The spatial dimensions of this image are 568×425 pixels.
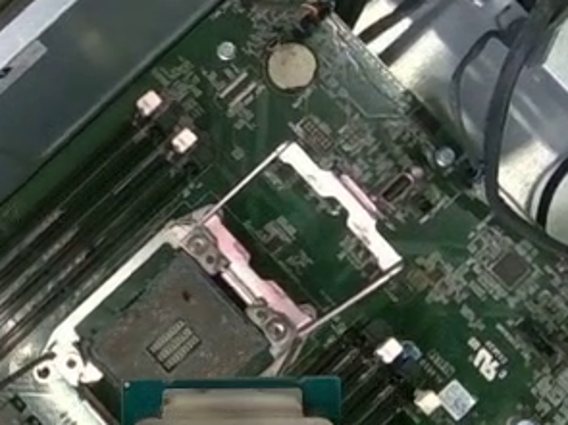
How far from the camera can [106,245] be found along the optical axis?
30.8cm

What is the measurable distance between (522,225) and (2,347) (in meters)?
0.216

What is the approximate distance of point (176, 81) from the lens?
0.316 metres

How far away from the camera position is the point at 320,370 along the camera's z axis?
0.312 m

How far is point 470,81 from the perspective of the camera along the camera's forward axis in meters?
0.343

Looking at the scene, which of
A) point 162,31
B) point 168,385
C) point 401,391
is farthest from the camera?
point 401,391

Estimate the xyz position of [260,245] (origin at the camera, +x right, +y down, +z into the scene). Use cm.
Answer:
(-1.0, 1.3, 31.8)

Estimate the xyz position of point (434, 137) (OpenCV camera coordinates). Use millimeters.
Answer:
(62, -31, 327)

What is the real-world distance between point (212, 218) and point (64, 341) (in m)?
0.079

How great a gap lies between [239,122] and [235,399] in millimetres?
176

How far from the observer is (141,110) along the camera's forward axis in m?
0.297

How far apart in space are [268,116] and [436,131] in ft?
0.228

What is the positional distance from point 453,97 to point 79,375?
0.647 feet

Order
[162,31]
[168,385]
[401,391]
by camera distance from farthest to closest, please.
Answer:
1. [401,391]
2. [162,31]
3. [168,385]

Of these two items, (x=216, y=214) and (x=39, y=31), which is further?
(x=216, y=214)

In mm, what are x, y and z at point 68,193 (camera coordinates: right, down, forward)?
(-89, -8, 308)

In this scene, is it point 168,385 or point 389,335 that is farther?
point 389,335

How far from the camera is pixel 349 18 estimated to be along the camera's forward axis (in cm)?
33.4

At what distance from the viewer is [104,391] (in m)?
0.307

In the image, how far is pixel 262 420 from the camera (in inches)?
6.23

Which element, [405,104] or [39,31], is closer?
[39,31]

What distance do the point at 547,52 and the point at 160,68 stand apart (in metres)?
0.150

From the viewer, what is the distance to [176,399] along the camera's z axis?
15.6 centimetres
